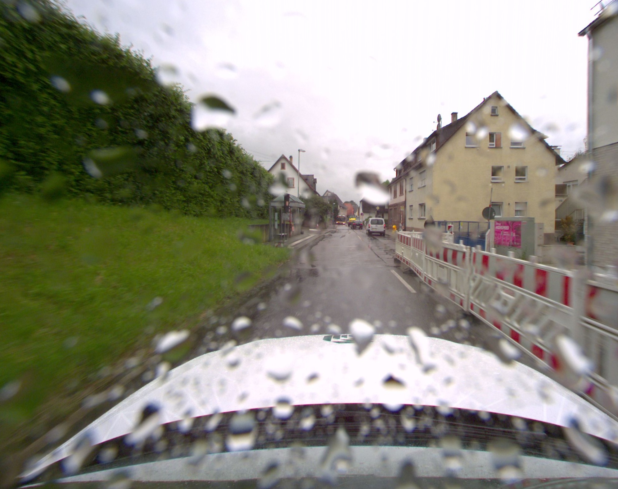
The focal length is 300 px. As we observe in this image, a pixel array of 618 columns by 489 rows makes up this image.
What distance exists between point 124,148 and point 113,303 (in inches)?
249

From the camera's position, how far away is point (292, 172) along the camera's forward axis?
48902mm

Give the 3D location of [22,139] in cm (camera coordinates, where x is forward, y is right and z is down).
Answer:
(636, -545, -202)

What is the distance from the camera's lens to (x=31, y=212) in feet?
17.3

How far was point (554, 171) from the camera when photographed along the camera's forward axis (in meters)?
21.6

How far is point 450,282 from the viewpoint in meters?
5.00

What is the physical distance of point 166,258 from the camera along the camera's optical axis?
6.81 m

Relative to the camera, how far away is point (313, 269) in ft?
32.2

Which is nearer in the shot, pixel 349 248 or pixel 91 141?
pixel 91 141

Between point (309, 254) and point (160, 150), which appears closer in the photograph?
point (160, 150)

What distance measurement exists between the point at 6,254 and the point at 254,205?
18.6 meters

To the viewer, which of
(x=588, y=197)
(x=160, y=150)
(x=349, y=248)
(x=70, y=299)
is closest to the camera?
(x=70, y=299)

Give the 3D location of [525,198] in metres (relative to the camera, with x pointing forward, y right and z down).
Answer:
(22.07, 17.40, -3.62)

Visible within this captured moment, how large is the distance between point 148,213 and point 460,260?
8.07 m

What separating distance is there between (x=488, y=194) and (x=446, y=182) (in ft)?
11.7

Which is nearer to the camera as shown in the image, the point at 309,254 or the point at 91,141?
the point at 91,141

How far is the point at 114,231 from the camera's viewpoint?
6568 millimetres

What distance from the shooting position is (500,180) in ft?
73.1

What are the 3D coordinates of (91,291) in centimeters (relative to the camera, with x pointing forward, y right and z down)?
(452, -290, 60)

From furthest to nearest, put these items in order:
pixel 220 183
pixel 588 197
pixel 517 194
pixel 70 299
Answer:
pixel 517 194
pixel 220 183
pixel 588 197
pixel 70 299

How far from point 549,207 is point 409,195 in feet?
41.0

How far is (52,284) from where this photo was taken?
4299 mm

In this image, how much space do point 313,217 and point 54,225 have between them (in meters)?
42.6
